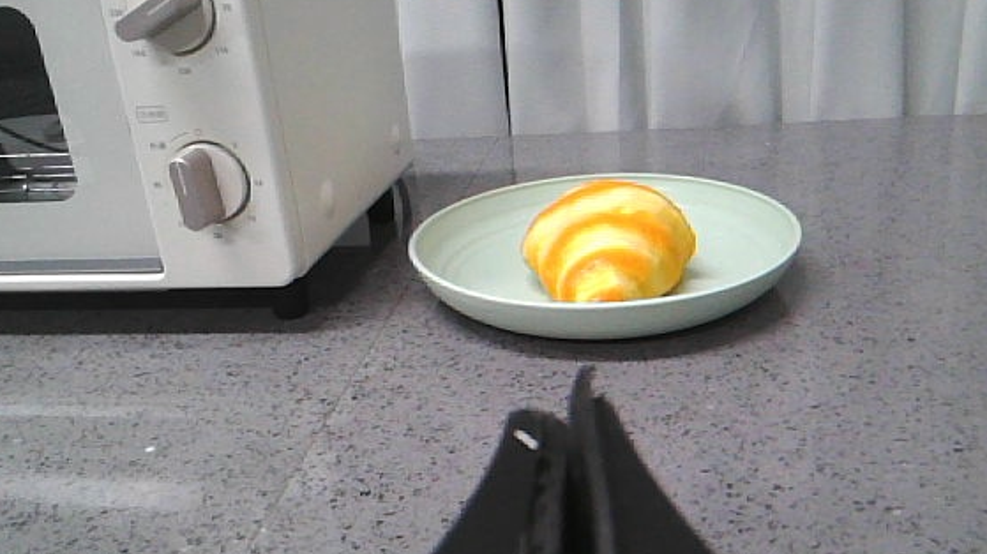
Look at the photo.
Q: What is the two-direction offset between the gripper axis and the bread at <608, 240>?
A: 2.2 centimeters right, 6.8 centimeters down
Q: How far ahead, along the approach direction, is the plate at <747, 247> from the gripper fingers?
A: ~32.7 centimeters
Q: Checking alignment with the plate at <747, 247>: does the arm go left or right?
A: right
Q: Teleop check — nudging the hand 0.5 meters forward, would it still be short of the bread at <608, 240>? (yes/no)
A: no
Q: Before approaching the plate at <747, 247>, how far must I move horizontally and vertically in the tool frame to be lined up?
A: 9.9 centimeters right, 9.5 centimeters down
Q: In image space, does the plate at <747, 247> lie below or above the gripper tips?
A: above
